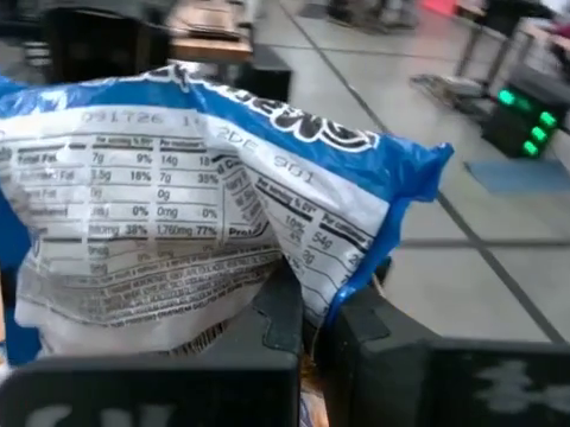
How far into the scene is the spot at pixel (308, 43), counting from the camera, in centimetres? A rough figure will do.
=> around 461 centimetres
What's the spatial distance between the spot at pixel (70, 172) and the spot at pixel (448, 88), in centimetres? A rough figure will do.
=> around 411 centimetres
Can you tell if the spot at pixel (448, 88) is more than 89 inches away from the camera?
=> yes
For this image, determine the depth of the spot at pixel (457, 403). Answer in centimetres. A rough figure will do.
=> around 4 centimetres
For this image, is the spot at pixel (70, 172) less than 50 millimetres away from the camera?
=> no
